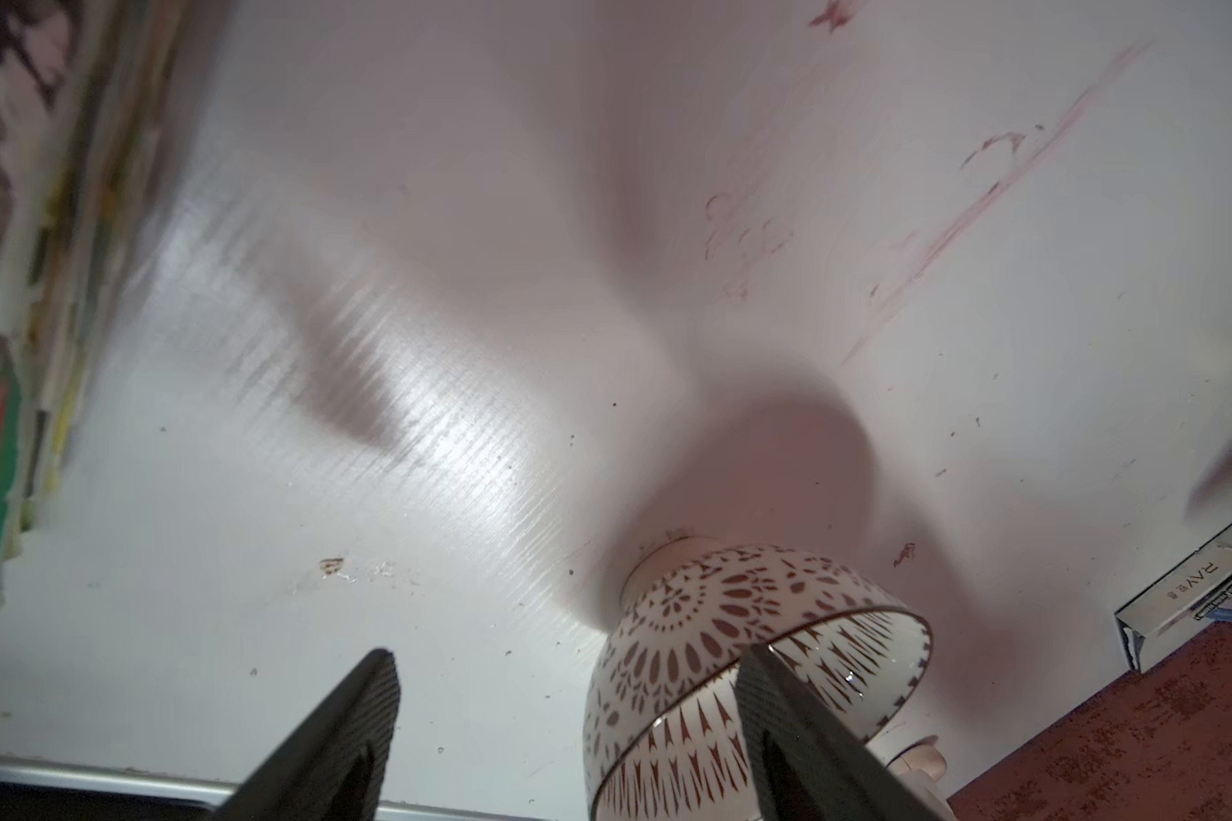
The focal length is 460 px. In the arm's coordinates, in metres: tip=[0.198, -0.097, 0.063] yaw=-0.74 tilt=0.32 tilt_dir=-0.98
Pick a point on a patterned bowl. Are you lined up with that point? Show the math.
Patterned bowl: pixel (712, 599)
Where the gripper would land: (513, 489)
Error right in the image ≈ 0.047 m
Error up in the image ≈ -0.017 m
Image right, in the arm's axes = (cos(yaw), sin(yaw)) = (cos(-0.74), sin(-0.74)) = (0.738, -0.674)
Image up, in the arm's axes = (-sin(yaw), cos(yaw)) = (0.674, 0.738)
Move = error right * image right + error up * image up = 0.047 * (0.738, -0.674) + (-0.017) * (0.674, 0.738) = (0.023, -0.044) m
Target = tip + move = (0.198, -0.097) + (0.023, -0.044) = (0.221, -0.141) m
Distance to move = sqrt(0.023^2 + (-0.044)^2) = 0.050 m
Lined up (within 0.02 m)? 0.050 >= 0.02, so no
